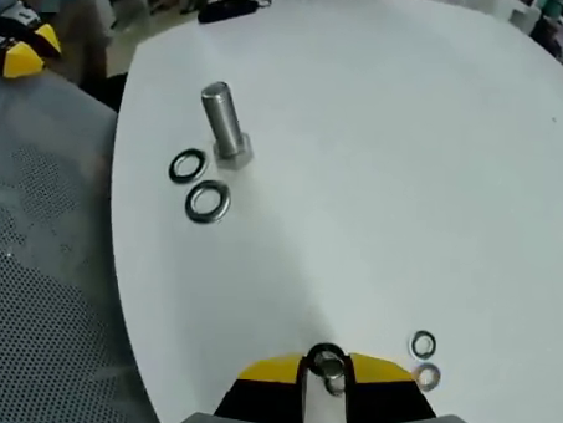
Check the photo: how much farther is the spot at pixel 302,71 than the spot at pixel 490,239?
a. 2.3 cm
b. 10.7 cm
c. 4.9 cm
b

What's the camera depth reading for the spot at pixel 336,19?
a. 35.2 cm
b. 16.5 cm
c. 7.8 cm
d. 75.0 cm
a

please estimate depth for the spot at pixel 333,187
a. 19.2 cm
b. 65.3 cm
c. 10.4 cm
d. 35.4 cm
a

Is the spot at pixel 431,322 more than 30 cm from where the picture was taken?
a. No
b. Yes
a

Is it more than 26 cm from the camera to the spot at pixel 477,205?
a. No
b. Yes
a

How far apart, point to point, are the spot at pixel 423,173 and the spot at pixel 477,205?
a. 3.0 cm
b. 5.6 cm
b

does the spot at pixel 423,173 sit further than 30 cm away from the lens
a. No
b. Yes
a

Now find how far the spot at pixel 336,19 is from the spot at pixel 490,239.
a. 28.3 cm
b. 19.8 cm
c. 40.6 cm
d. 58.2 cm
c

